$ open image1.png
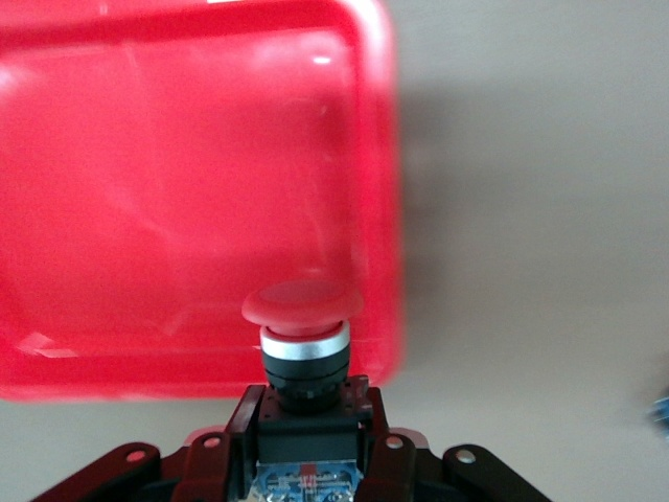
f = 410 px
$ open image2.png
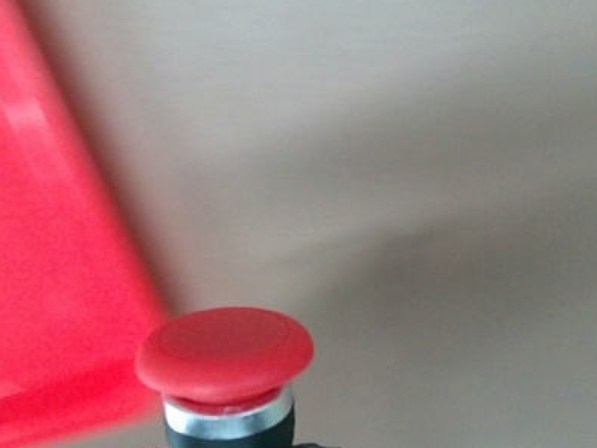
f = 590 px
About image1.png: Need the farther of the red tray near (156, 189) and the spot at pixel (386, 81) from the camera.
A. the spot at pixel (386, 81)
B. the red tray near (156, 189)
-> B
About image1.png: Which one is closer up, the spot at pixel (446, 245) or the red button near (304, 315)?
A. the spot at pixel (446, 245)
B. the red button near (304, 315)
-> B
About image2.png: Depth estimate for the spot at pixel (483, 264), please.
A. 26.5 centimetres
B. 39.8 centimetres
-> A
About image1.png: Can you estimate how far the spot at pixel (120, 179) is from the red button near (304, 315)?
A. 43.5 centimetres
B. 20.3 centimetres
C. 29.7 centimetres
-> B
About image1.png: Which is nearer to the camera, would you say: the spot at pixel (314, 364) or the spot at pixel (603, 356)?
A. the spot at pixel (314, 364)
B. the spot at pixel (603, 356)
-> A
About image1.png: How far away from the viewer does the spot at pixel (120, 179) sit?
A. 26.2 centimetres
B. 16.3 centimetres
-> A
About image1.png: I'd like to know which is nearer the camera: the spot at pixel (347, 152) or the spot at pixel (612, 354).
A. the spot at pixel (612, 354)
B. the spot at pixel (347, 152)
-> B
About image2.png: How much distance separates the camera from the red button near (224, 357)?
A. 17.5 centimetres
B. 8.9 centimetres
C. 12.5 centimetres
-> C
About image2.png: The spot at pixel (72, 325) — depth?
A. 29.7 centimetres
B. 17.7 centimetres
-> A
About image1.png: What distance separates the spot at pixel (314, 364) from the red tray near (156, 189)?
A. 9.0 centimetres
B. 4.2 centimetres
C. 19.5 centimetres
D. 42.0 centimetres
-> C
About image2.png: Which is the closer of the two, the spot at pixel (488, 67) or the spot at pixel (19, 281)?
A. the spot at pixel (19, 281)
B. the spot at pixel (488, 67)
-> B
